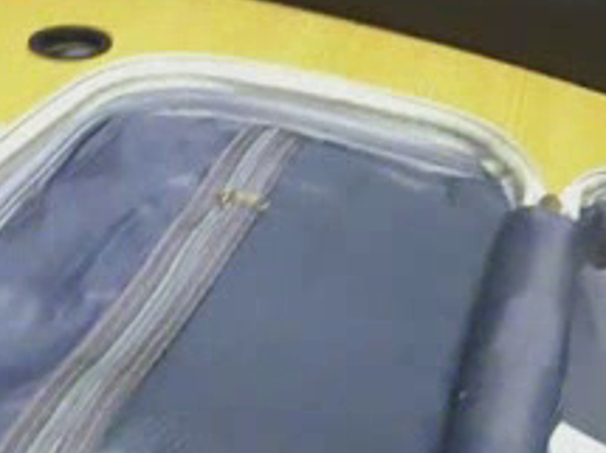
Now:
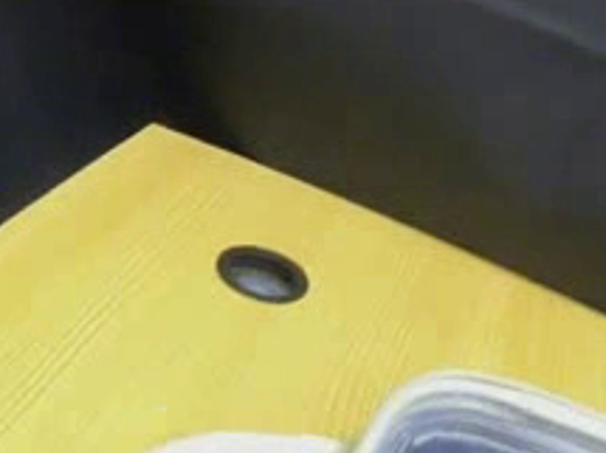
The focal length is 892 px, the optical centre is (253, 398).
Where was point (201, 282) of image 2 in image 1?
[13, 58]
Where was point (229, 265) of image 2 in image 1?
[40, 42]
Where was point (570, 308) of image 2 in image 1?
[396, 46]
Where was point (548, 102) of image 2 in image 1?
out of view
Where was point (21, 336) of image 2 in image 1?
out of view
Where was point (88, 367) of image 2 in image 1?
out of view
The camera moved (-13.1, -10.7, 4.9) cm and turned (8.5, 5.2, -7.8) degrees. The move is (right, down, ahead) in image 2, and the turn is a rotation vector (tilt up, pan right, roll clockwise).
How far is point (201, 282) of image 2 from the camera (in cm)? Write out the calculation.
Same point in image 1: (13, 58)
Lens distortion: too large to triangulate
Estimated depth ≈ 44.6 cm
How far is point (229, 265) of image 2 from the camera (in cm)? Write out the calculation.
Same point in image 1: (40, 42)
Lens distortion: too large to triangulate
Estimated depth ≈ 46.5 cm
